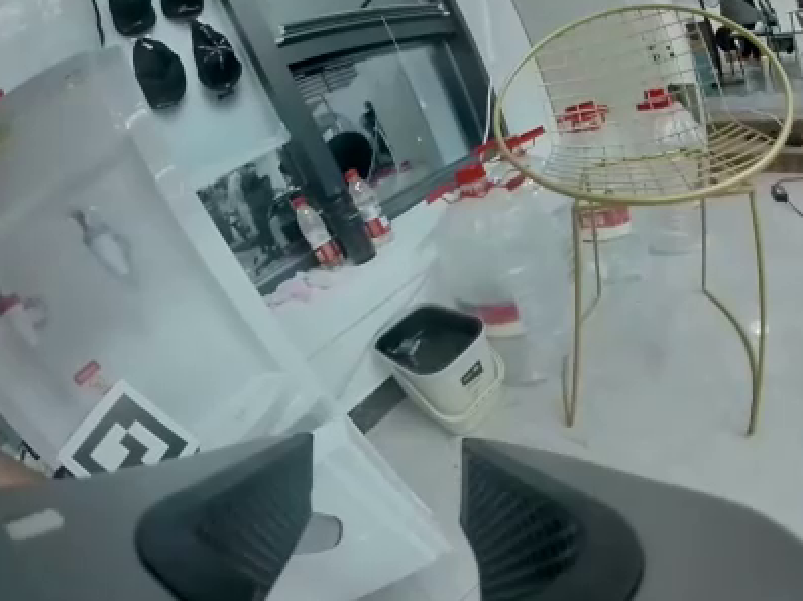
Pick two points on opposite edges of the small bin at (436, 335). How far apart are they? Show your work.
True size ≈ 30.7 cm
Edges: (404, 317), (491, 404)
Apparent size = √((491 − 404)² + (404 − 317)²) = 123 px
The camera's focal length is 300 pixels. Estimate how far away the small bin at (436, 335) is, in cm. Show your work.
Depth = focal length × true size ÷ apparent size = 300 × 30.7 ÷ 123 = 74.9 cm
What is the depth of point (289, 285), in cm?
82.5
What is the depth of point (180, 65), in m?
0.66
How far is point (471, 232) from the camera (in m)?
0.58
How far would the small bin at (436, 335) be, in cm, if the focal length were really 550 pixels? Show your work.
Depth = focal length × true size ÷ apparent size = 550 × 30.7 ÷ 123 = 137.3 cm
